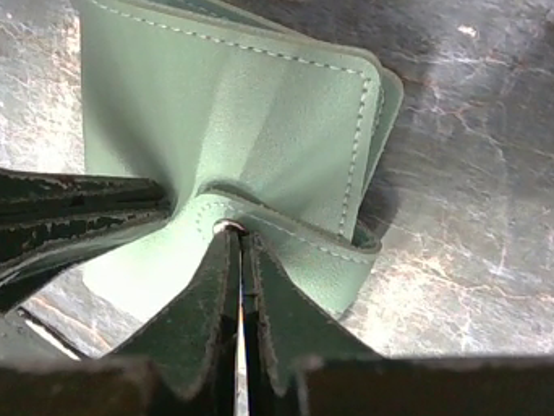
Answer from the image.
Say the depth of point (x=263, y=165). (Unit: millimeters) No need to be exact. Just the number.
139
Compare the depth of point (x=214, y=371) and point (x=136, y=54); which is closer to the camera?
point (x=214, y=371)
Estimate, in the real 3D scene, the distance from point (x=436, y=81) to point (x=285, y=133). (Unit: millimeters) No need to be exact. Just the number.
32
Depth reading at point (x=170, y=314) in millimeters? No need to be exact. Just the number.
95
depth from camera for point (x=285, y=133)
(Unit: millimeters) No need to be exact. Just the number.
131
I want to know how far point (x=436, y=81) is from the camera. (Unit: millimeters) No need to be exact. Just the number.
128
what is distance of point (x=541, y=248) to the camera
(Unit: millimeters) No need to be exact. Just the number.
140
